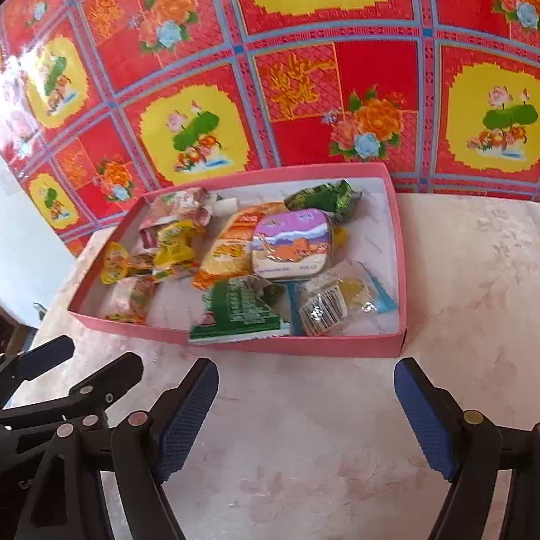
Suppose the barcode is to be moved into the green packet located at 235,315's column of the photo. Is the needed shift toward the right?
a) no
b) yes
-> a)
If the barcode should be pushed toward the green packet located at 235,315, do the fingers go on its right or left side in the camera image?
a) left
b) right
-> b)
